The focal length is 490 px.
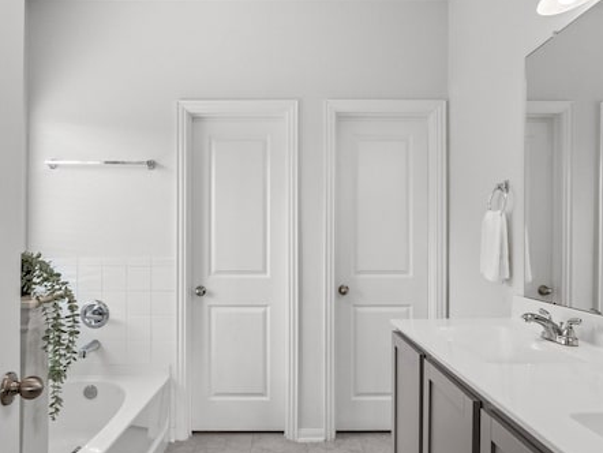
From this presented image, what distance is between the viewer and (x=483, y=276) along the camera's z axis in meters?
2.36

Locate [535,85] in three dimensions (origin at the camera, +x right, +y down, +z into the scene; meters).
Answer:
(0.87, -0.52, 1.88)

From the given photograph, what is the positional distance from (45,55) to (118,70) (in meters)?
0.44

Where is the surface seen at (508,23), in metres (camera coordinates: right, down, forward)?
(0.88, -0.87, 2.17)

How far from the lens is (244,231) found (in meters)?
2.96

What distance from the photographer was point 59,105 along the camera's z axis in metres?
2.91

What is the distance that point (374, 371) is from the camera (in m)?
2.99

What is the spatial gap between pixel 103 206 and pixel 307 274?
1.29 metres

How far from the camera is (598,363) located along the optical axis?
4.40ft

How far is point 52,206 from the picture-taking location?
2903 mm

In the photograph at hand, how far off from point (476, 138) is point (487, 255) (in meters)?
0.68

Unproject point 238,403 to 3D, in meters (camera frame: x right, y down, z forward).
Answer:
(-0.39, 1.08, 2.94)

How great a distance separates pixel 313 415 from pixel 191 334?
0.87 metres

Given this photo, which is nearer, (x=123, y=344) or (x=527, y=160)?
(x=527, y=160)

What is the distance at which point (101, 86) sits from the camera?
291 cm

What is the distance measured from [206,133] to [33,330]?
198cm

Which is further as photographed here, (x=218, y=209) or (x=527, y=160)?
(x=218, y=209)

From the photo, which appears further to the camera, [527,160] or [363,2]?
[363,2]

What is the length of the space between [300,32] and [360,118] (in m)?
0.62

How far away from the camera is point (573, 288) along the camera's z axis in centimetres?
164

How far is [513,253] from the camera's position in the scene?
2.08m
